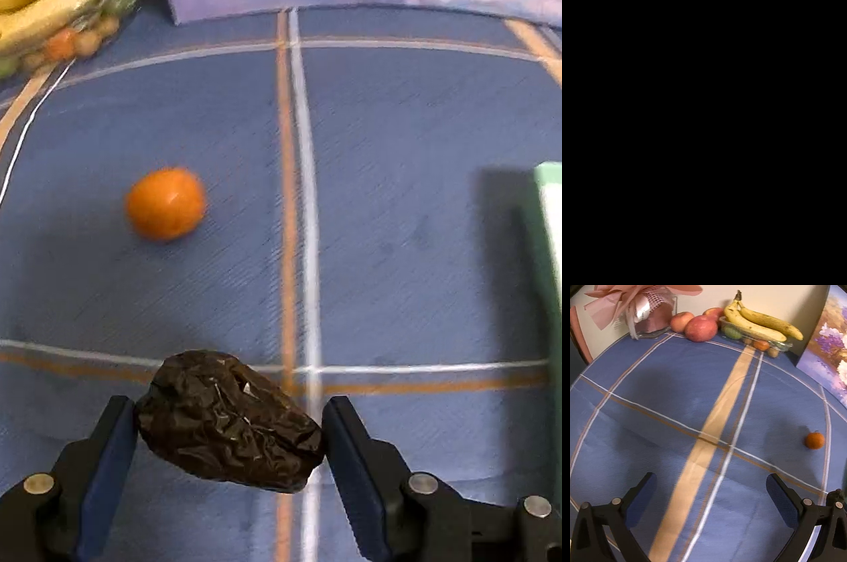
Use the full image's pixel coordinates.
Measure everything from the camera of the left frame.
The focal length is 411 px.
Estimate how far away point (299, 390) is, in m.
0.152
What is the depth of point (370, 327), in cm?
15.6
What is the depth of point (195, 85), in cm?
24.3
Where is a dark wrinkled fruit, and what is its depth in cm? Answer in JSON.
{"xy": [231, 420], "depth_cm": 10.4}
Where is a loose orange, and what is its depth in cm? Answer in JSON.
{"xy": [166, 203], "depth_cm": 17.3}
